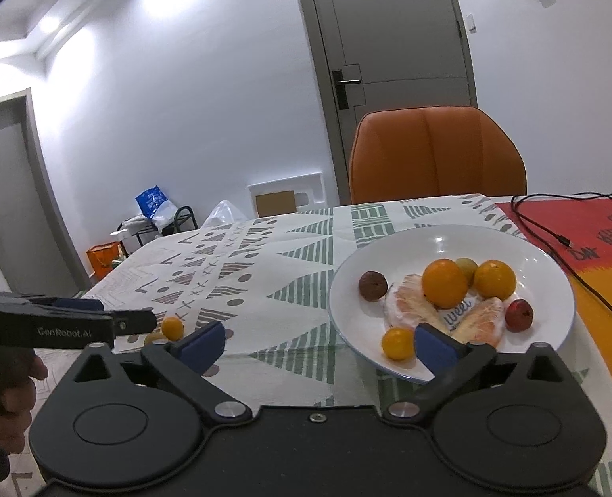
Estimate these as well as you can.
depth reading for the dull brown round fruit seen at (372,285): 25 centimetres.
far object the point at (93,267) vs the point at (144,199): The point at (93,267).
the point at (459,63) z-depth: 126 centimetres.
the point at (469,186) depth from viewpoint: 69 centimetres.
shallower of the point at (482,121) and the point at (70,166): The point at (482,121).
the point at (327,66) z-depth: 143 centimetres.
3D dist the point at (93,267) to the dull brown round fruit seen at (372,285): 287 centimetres.
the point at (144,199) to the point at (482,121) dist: 192 centimetres.
